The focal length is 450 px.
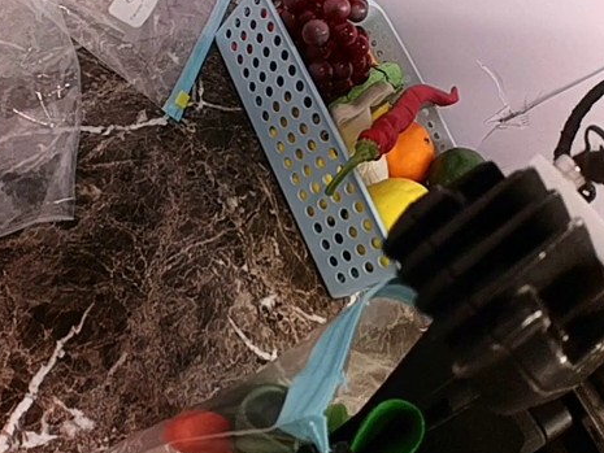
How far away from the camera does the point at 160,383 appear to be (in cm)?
25.2

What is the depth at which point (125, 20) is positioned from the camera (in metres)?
0.31

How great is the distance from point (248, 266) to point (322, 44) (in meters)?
0.18

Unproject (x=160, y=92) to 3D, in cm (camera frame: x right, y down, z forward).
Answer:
(-10.9, -10.2, 32.1)

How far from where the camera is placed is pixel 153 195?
0.30m

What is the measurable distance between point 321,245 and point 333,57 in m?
0.15

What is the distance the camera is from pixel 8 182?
0.23 metres

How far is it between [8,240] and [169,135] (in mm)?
146

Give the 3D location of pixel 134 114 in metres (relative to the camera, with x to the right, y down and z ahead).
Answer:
(-0.124, -0.082, 0.307)

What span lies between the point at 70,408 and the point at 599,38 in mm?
752

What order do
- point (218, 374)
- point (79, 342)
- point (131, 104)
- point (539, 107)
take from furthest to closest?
point (539, 107) → point (131, 104) → point (218, 374) → point (79, 342)

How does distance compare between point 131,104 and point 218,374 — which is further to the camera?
point 131,104

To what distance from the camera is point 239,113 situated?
382mm

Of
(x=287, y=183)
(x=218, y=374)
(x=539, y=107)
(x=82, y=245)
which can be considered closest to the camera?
(x=82, y=245)

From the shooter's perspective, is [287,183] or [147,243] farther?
[287,183]

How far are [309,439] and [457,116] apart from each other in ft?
2.31

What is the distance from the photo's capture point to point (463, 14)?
0.62 meters

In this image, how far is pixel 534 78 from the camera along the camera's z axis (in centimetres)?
60.5

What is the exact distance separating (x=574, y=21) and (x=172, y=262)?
640 mm

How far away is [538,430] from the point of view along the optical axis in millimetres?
97

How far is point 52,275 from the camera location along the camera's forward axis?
0.756ft

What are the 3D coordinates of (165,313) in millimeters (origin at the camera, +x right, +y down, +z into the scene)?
(-87, 55, 273)
